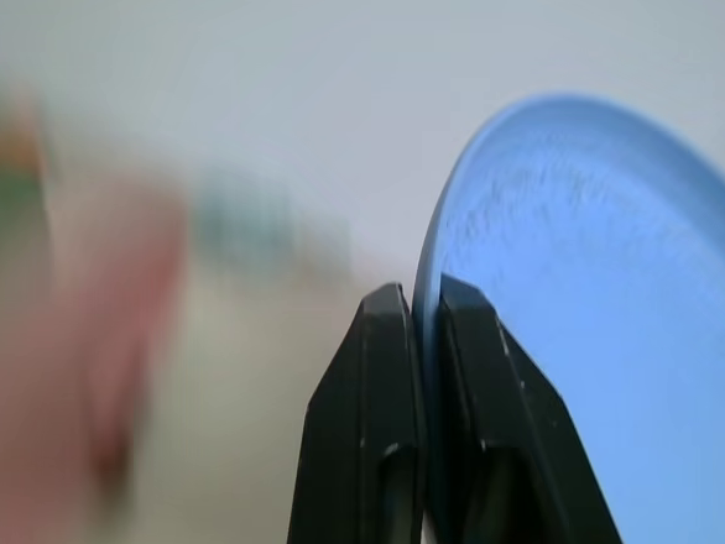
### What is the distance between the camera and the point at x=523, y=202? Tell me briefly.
The point at x=523, y=202 is at a depth of 0.139 m.

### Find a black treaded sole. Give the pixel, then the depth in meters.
I can't see the black treaded sole here.

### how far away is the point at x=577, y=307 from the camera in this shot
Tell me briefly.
The camera is separated from the point at x=577, y=307 by 0.140 m.

